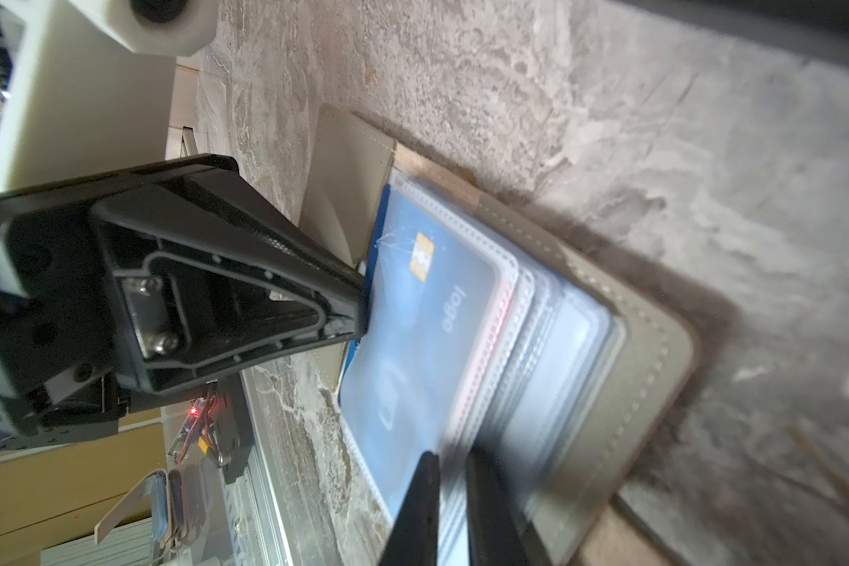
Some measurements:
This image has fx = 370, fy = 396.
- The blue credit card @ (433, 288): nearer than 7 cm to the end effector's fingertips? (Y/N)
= Y
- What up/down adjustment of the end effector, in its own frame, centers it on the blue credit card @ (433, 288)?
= up by 3.7 cm
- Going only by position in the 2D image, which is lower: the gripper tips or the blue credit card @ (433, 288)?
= the gripper tips
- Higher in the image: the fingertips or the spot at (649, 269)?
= the spot at (649, 269)
